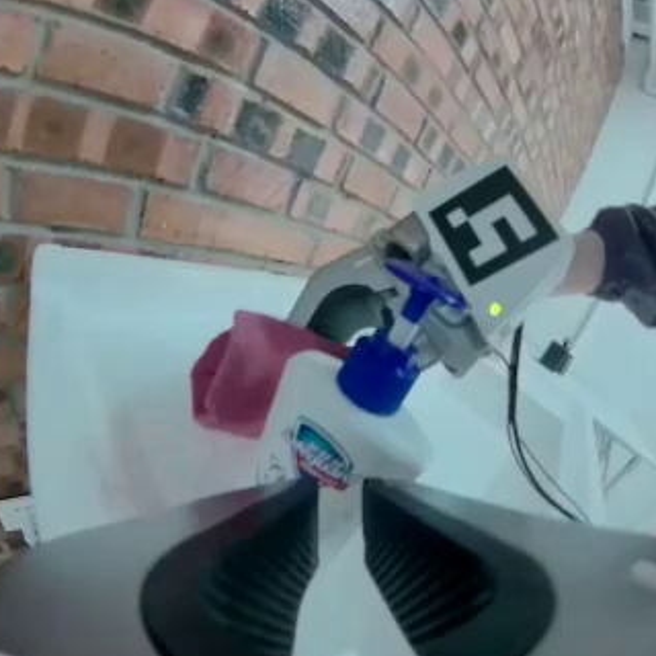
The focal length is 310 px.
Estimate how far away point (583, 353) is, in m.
1.35
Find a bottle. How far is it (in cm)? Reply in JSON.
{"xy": [341, 427], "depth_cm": 12.5}
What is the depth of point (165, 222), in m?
0.29
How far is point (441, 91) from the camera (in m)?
0.42
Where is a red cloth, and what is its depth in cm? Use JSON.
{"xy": [236, 374], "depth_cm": 16.2}
